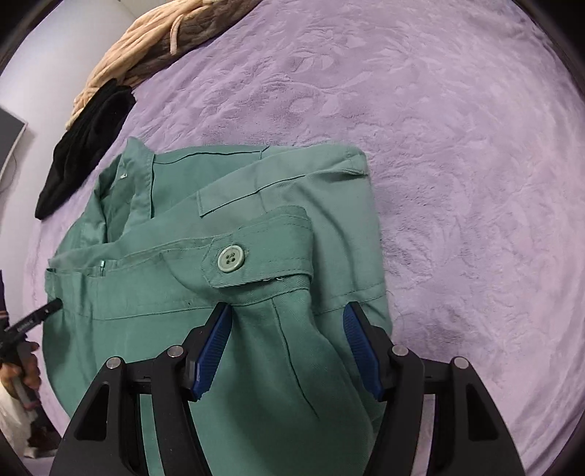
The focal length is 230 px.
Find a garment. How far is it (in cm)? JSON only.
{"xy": [256, 205], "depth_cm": 15.4}
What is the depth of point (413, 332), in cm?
12.5
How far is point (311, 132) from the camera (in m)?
0.184
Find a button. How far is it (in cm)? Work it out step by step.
Position in the image: (231, 259)
Edges: (220, 270), (241, 248)
Apparent size = sqrt((241 - 220)^2 + (270 - 248)^2) = 30 px
True size: about 1.6 cm
Depth = focal length * true size / apparent size = 230 * 1.6 / 30 = 12.3 cm
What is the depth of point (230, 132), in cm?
20.7
